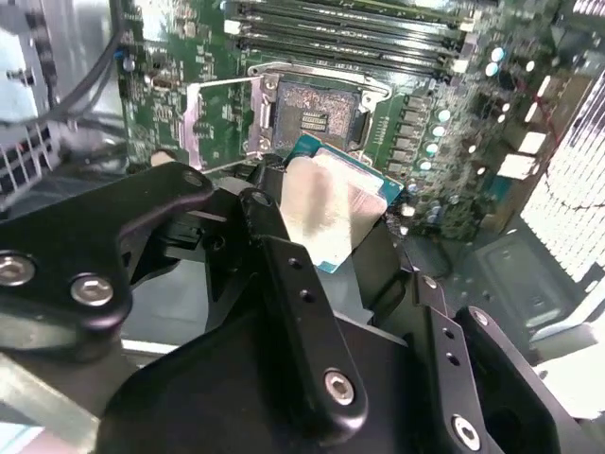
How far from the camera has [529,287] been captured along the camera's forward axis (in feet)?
0.79

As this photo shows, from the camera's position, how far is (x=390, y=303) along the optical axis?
119 mm

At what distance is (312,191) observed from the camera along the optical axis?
141 millimetres

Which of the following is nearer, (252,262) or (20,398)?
(20,398)

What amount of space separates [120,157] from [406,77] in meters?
0.23

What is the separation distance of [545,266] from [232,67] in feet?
0.83

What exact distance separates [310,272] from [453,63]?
21.6 cm

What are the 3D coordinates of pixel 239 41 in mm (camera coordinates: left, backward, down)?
(39, -240, -118)

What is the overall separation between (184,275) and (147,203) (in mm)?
189

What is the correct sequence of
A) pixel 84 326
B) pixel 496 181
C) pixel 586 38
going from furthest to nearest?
pixel 496 181
pixel 586 38
pixel 84 326

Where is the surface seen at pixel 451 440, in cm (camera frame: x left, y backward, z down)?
(-2.6, -6.3, 3.7)

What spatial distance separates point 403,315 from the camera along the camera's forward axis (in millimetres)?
107

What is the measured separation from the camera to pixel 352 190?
0.461ft

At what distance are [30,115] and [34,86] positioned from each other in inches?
0.62

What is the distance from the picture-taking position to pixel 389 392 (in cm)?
7.6

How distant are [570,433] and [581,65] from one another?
240 mm

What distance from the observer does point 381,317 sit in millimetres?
119

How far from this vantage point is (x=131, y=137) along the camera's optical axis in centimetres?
29.1

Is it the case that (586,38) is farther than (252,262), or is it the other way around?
(586,38)

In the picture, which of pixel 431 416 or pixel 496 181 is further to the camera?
pixel 496 181

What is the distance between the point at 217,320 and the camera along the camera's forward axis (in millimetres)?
96

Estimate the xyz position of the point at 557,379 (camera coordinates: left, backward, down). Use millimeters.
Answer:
(-148, -213, 89)

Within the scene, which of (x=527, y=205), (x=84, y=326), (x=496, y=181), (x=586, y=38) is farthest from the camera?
(x=496, y=181)
